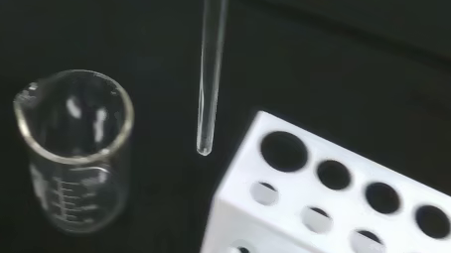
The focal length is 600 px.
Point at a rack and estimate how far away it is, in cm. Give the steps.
Position in the image: (330, 210)
Endpoints: (215, 194), (447, 194)
Size in pixels = 447 - 215 = 232 px
Real size ≈ 13.5 cm
Depth = focal length * real size / size in pixels = 600 * 13.5 / 232 = 34.9 cm
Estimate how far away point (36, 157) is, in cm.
35.2
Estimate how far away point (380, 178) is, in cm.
36.1
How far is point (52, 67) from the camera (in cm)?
51.3
